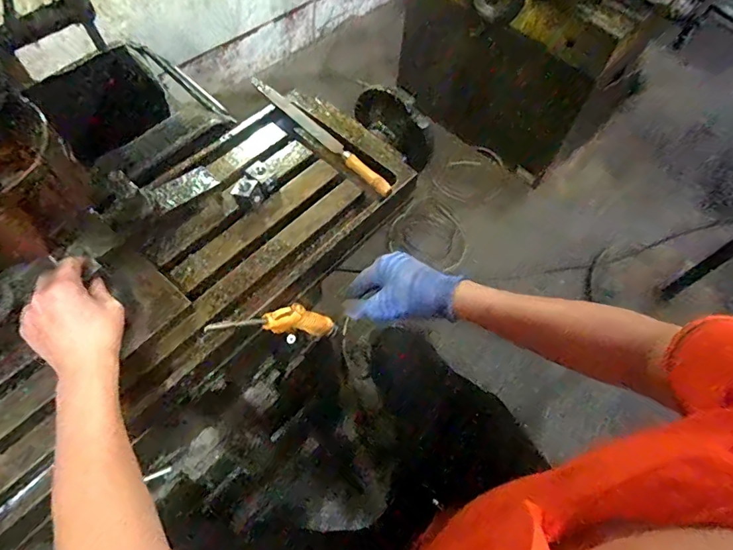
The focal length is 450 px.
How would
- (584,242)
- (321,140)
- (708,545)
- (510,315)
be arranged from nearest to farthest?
(708,545) → (510,315) → (321,140) → (584,242)

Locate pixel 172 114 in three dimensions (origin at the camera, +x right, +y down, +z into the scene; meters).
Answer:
(-0.256, -0.212, 0.597)

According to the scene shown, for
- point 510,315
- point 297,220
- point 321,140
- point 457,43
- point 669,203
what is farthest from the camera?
point 669,203

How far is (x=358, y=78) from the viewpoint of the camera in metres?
2.264

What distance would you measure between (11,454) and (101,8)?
144.0 cm

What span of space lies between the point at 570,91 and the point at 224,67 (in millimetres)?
1328

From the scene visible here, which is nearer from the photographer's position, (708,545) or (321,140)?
(708,545)

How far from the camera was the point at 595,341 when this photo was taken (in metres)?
0.445

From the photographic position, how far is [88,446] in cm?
33.6

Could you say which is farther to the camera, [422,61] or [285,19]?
[285,19]

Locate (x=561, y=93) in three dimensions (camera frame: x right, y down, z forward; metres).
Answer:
(0.613, -0.571, 1.424)

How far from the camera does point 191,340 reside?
19.70 inches

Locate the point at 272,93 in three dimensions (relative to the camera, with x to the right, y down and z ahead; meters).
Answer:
(-0.141, -0.270, 0.674)

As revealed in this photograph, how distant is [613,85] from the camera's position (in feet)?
4.559

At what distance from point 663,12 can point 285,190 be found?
4.235 ft

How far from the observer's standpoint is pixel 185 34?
1644mm

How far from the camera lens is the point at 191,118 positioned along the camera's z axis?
60.9 cm

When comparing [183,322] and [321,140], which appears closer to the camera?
[183,322]

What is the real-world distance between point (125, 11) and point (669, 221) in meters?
1.950

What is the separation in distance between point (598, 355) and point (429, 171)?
1236 millimetres

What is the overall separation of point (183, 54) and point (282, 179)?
4.650ft

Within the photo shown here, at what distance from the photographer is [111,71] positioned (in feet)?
2.233

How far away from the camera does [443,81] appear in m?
1.533
